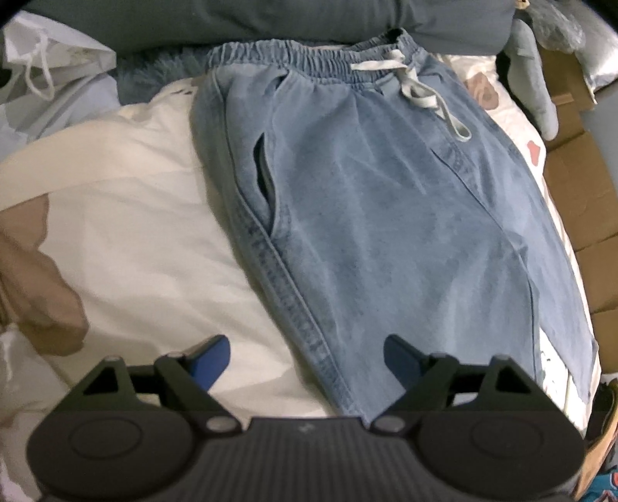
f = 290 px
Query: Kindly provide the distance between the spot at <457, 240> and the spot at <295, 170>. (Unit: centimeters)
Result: 16.5 cm
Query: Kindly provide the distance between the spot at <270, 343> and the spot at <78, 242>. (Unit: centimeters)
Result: 12.3 cm
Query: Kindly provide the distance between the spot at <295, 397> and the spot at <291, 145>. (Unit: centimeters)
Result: 16.9 cm
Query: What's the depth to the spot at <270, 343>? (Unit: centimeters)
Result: 16.0 cm
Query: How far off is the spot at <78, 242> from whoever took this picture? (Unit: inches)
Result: 4.5 in
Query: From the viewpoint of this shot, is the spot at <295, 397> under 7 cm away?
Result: nope
